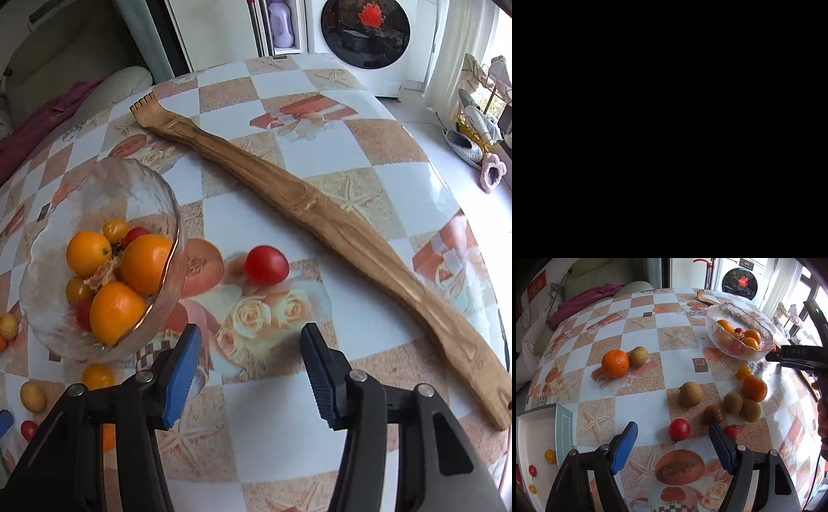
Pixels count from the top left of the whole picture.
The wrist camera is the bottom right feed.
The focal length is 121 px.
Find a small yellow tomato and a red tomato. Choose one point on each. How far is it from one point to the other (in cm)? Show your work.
Small yellow tomato: pixel (744, 372), depth ≈ 14.4 cm
Red tomato: pixel (679, 429), depth ≈ 11.0 cm
Gap in the image plane ≈ 11.2 cm
Depth gap = 14.4 - 11.0 = 3.4 cm
Total distance = √(gap in the image plane² + depth gap²) = √(11.2² + 3.4²) = 11.7 cm
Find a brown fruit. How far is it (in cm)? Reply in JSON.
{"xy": [638, 356], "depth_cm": 14.6}
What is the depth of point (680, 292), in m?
0.284
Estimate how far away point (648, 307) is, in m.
0.245
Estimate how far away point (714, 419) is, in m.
0.120
